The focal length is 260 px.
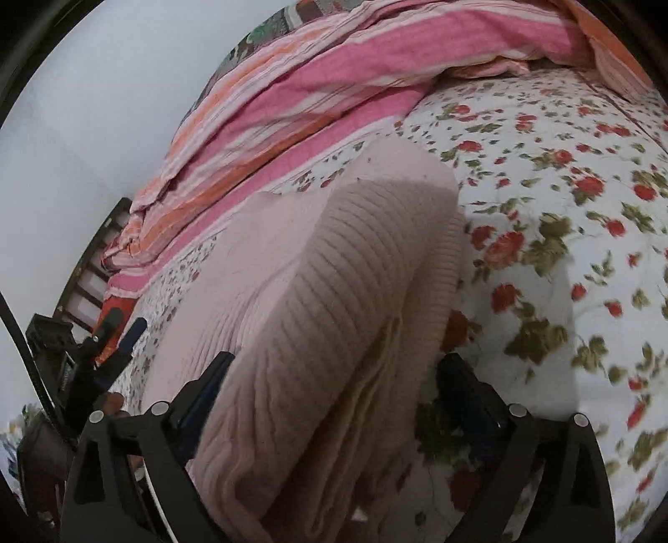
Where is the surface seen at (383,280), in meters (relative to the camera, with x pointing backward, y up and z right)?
(-0.080, 0.002, 0.014)

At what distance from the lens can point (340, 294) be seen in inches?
2.91

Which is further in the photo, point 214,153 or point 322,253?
point 214,153

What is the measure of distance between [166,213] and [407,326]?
26.58 inches

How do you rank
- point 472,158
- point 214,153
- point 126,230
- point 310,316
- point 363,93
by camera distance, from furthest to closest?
point 126,230, point 214,153, point 363,93, point 472,158, point 310,316

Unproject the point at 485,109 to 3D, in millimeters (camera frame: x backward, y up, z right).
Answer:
(-189, 182, 151)

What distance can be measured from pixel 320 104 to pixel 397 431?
0.390m

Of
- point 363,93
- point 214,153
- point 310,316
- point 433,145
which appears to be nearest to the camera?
point 310,316

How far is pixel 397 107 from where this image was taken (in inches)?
11.08

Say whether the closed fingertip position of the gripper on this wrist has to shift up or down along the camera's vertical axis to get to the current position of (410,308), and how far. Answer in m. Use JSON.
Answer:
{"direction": "up", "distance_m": 0.028}

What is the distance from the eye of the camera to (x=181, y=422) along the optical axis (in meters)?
0.063

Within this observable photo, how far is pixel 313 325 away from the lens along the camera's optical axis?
0.071 metres

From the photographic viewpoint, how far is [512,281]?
0.312ft

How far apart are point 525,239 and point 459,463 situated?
0.340 feet

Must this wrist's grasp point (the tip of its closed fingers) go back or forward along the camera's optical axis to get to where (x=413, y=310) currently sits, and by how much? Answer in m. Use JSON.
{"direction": "back", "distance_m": 0.032}

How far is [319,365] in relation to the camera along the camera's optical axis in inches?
2.72

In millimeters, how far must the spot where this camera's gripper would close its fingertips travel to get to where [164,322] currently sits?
393

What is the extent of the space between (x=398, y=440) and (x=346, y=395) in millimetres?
33

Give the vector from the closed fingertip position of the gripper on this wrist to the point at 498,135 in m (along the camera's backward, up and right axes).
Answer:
(-0.029, 0.162, 0.132)

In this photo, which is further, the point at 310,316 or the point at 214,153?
the point at 214,153

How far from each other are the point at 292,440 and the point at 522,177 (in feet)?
0.591

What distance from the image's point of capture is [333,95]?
11.52 inches

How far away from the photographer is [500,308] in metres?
0.093

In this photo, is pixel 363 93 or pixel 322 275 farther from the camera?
pixel 363 93

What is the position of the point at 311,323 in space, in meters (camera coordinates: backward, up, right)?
(-0.071, -0.011, -0.008)

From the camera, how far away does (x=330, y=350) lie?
0.071 metres

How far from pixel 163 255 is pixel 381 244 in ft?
2.657
